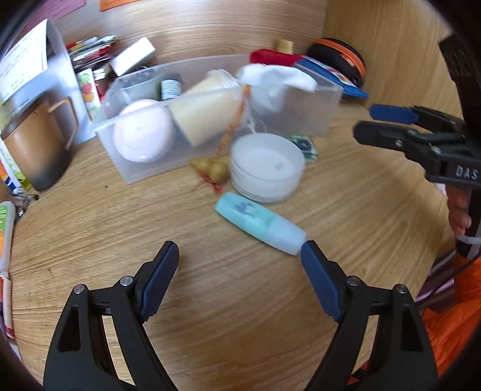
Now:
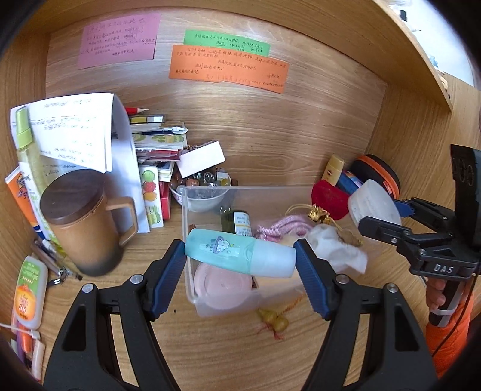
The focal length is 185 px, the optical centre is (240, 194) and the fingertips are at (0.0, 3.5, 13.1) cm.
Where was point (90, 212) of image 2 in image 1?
[33, 113]
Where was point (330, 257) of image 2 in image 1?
[262, 81]
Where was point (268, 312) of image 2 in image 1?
[201, 159]
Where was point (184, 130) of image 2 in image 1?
[115, 38]
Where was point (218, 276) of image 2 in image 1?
[134, 122]
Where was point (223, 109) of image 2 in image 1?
[152, 18]
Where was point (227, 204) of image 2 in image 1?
[158, 81]
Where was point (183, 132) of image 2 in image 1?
[114, 39]
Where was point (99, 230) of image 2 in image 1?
[43, 131]
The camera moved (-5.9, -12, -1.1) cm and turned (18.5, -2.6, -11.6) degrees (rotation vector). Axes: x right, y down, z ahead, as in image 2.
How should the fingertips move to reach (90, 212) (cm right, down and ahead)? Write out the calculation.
Same point in image 1: (33, 113)
Lens distortion: too large to triangulate
Depth by eye ≈ 13.7 cm
Right of the camera ≈ -14.8 cm
Down from the camera ≈ 1.8 cm
From the fingertips = (right, down, depth) - fingertips = (-14.8, 1.8, 13.7) - (0.0, 3.5, 13.1) = (-14.8, -1.7, 0.6) cm
Is that point where the fingertips would close? no
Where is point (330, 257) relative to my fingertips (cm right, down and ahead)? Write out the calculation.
Same point in image 1: (262, 81)
Lens distortion: too large to triangulate
Depth by eye ≈ 18.8 cm
Right of the camera ≈ 10.5 cm
Down from the camera ≈ 7.3 cm
From the fingertips = (right, down, depth) - fingertips = (10.5, 7.3, 18.8) - (0.0, 3.5, 13.1) = (10.5, 3.8, 5.7) cm
Is that point where the fingertips would close? no
